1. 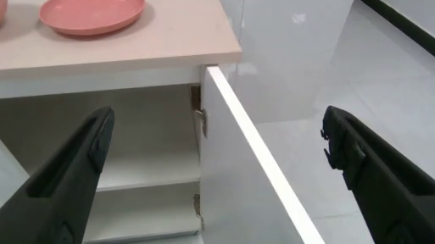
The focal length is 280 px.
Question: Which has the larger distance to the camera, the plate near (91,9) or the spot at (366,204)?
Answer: the plate near (91,9)

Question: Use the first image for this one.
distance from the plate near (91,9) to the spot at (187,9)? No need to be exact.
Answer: ~0.16m

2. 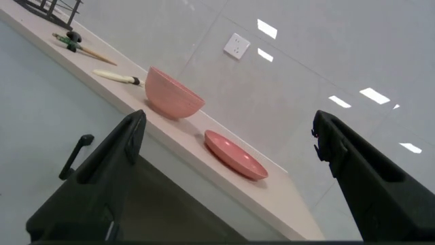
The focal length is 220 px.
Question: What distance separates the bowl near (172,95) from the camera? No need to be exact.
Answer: ~0.44m

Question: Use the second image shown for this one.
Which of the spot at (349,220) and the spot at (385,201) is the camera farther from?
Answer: the spot at (349,220)

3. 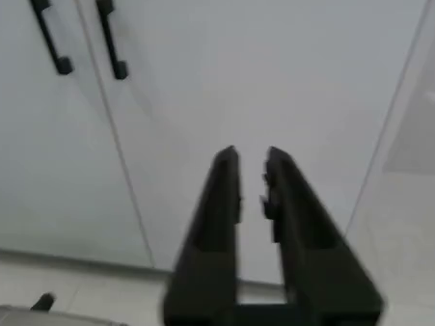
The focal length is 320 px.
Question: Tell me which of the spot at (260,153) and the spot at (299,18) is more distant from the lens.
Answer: the spot at (260,153)

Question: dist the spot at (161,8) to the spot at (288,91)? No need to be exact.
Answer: ~0.17m

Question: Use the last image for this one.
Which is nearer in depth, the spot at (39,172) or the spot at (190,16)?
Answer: the spot at (190,16)

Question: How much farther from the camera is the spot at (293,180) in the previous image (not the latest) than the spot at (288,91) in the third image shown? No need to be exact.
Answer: 0.51m

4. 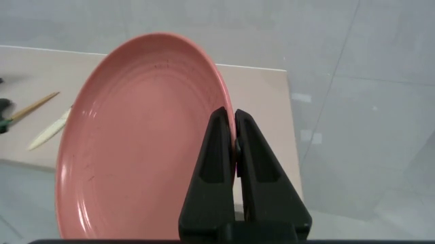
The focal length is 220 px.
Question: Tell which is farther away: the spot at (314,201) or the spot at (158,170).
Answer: the spot at (314,201)

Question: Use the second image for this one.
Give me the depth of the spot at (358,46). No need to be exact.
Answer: ~0.80m

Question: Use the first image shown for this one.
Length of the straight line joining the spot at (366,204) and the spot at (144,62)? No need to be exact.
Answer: ~0.32m

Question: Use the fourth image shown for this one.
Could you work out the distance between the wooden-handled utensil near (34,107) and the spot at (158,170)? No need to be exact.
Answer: ~0.60m

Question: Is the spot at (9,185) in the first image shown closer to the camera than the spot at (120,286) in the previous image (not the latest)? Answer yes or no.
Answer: yes

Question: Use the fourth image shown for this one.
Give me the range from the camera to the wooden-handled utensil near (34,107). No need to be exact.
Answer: ~0.57m

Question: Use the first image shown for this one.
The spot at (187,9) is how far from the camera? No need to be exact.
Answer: ~0.46m

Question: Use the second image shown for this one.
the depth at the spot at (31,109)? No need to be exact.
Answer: ~0.45m

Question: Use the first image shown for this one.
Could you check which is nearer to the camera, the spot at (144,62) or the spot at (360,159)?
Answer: the spot at (360,159)

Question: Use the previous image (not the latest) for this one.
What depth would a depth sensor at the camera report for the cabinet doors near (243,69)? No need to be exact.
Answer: ~0.38m

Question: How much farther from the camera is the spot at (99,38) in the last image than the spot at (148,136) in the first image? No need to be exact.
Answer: 0.19m

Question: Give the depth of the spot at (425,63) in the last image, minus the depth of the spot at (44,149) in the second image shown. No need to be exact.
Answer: 0.23m

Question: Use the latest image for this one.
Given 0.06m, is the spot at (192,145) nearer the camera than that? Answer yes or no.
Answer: no

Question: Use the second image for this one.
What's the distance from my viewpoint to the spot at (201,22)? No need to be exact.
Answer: ~0.96m

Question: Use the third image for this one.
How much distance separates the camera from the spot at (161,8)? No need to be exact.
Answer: ~0.35m

